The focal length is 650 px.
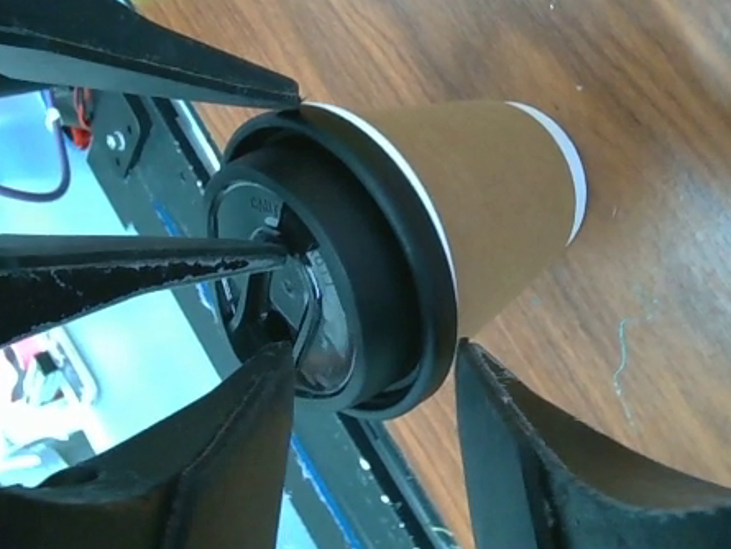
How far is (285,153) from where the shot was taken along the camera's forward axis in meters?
0.16

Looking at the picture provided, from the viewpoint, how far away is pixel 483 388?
11.4 centimetres

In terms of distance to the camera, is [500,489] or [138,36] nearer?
[500,489]

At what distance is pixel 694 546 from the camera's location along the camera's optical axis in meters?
0.04

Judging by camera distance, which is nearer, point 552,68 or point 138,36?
point 138,36

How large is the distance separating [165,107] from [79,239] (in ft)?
1.00

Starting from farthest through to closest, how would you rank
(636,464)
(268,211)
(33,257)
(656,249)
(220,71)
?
(656,249)
(268,211)
(220,71)
(33,257)
(636,464)

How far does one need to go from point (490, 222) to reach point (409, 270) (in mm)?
30

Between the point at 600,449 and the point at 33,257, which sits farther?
the point at 33,257

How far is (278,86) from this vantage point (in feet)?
0.48

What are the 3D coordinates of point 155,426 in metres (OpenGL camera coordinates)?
(-0.031, -0.022, -0.095)

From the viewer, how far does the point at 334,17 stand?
0.27 m

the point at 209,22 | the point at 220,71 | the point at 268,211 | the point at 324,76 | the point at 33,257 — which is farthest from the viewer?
the point at 209,22

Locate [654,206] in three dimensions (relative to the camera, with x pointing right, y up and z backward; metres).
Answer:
(0.091, 0.022, -0.202)

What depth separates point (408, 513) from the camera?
1.250ft

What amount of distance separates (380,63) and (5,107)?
1.624 ft

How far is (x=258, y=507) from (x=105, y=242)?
0.06m

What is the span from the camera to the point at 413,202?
0.15 metres

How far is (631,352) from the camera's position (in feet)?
0.74

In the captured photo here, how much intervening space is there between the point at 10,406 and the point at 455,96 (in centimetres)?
101.6

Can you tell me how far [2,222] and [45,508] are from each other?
0.85 m

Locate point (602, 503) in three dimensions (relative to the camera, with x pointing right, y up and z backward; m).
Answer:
(0.022, -0.022, -0.060)

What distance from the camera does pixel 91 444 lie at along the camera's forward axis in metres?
0.86
